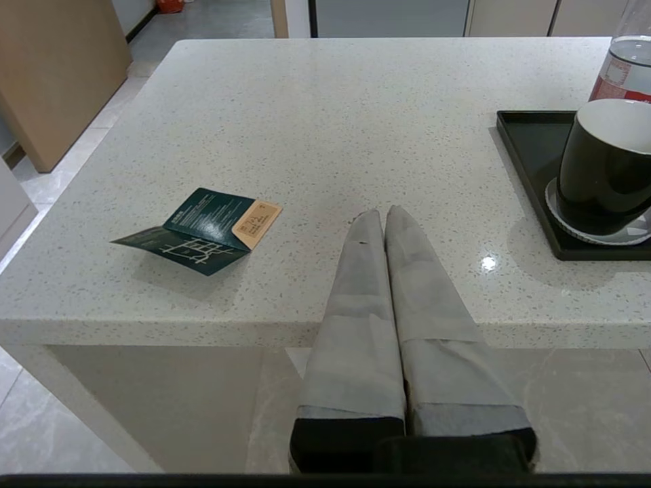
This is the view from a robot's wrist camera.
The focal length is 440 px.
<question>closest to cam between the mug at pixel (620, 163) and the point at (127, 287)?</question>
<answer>the mug at pixel (620, 163)</answer>
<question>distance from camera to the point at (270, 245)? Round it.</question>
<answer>41 cm</answer>
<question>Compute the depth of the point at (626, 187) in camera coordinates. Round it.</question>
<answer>34 cm</answer>
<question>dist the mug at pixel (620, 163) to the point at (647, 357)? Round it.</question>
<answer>115 cm</answer>
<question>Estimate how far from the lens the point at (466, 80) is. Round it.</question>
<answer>65 cm</answer>
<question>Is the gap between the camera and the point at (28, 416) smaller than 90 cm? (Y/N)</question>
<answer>N</answer>
